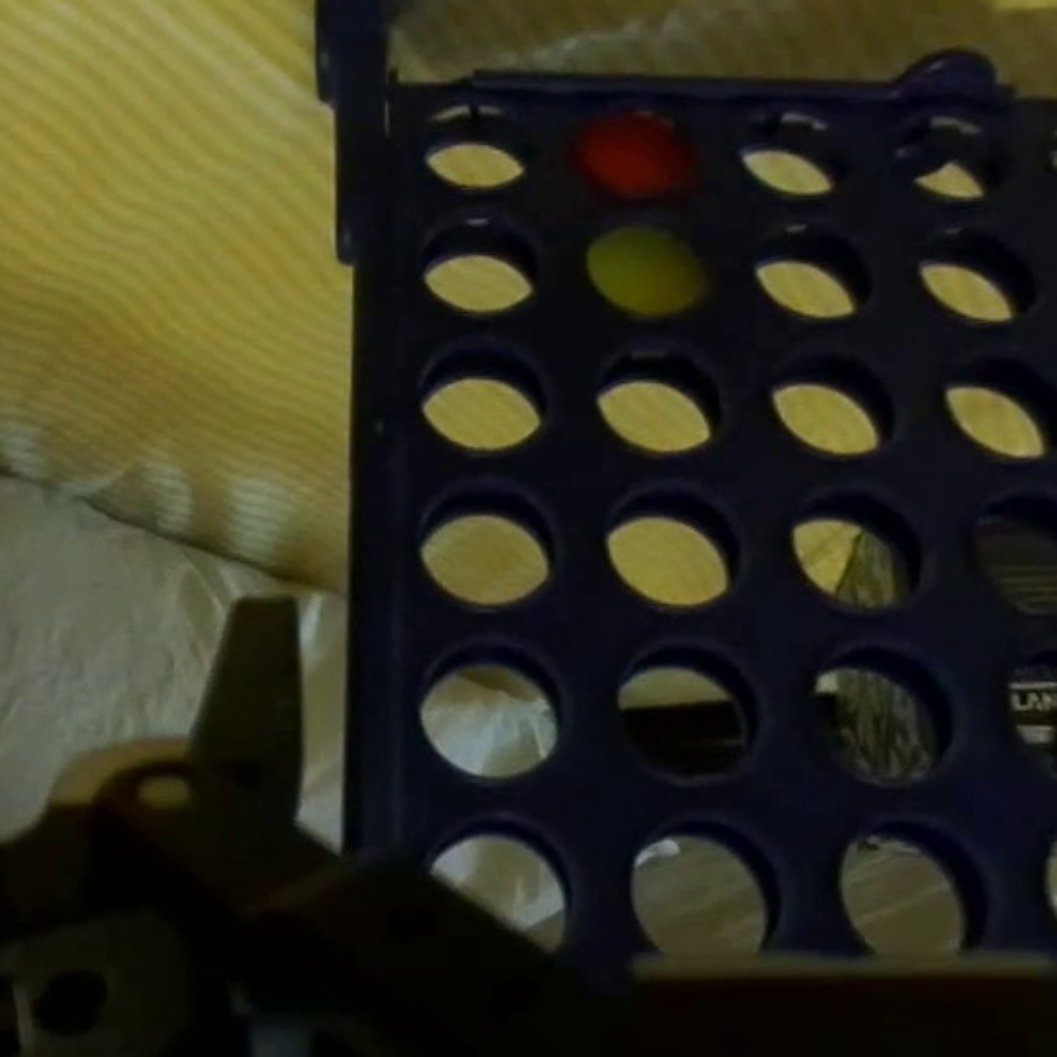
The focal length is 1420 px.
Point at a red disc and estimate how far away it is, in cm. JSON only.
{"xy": [635, 153], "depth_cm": 30.2}
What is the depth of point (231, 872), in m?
0.104
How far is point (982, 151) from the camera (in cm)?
30.8
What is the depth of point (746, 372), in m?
0.276
